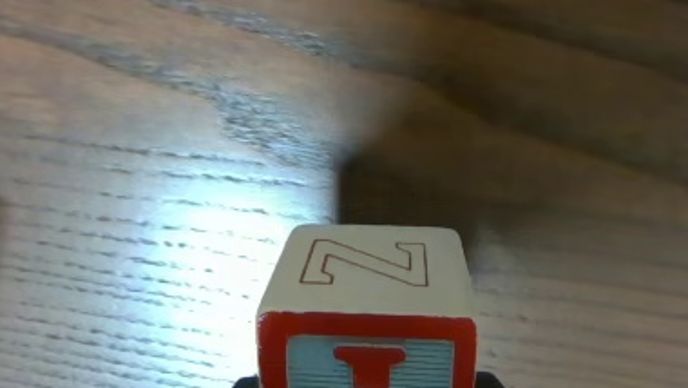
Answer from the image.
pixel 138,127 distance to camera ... 121 millimeters.
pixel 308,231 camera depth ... 100 millimeters.
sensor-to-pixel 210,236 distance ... 127 millimeters.
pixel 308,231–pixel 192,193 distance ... 36 millimeters.
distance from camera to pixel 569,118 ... 110 millimeters.
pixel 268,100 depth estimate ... 116 millimeters.
